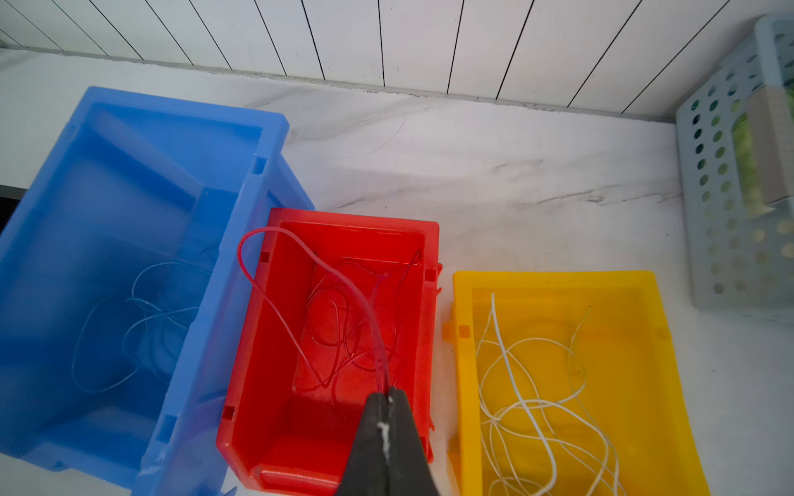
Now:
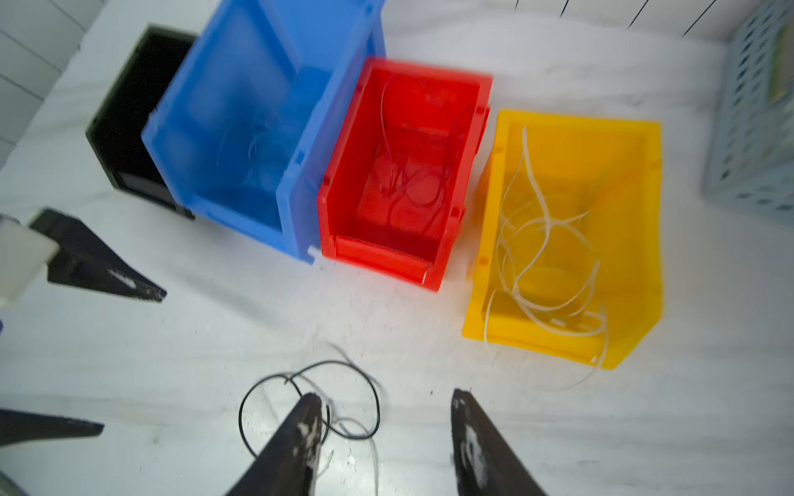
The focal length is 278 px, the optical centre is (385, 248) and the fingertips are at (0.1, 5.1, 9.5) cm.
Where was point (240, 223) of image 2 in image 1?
[108, 478]
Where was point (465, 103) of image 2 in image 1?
[411, 248]
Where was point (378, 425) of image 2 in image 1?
out of view
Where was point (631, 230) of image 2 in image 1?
[651, 415]
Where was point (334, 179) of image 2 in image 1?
[240, 403]
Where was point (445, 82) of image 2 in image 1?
[381, 232]
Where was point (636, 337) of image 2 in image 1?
out of view
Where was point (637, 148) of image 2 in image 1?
[633, 304]
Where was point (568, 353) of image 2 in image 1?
out of view
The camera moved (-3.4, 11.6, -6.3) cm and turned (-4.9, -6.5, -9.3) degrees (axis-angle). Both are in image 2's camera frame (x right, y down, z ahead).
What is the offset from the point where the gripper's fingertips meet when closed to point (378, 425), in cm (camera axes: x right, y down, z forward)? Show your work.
Same point in image 1: out of view, so can't triangulate
Depth ≈ 26.5 cm
Right of the camera ≈ -0.7 cm
Down from the camera ≈ 15.7 cm
From the fingertips = (right, down, depth) - fingertips = (-0.7, 15.7, 26.5) - (0.1, 5.1, 9.5) = (-0.8, 10.6, 17.0) cm
Between the fingers? no
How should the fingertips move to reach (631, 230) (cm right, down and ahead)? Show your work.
Same point in image 1: (651, 415)
Lens distortion: small
With the camera's turn undone = (651, 415) rotated by (4.9, 6.5, 9.3) degrees = (668, 446)
Disparity in y = 446 - 230 = 216 px
Pixels from centre = 446 - 248 = 198 px
Depth = (focal length × move down - pixels from centre × move ahead) / disparity = (278 × 11.6 - 198 × (-6.3)) / 216 = (3224.8 - (-1247.4)) / 216 = 4472.2 / 216 = 20.7 cm
Right of the camera = (x - centre x) × depth / focal length = (631 - 385) × 20.7 / 278 = 18.3 cm
Down from the camera = (y - centre y) × depth / focal length = (230 - 248) × 20.7 / 278 = -1.3 cm
From the fingertips = (right, down, depth) - fingertips = (18.3, -1.3, 20.7) - (0.1, 5.1, 9.5) = (18.2, -6.4, 11.2) cm
Between the fingers? no
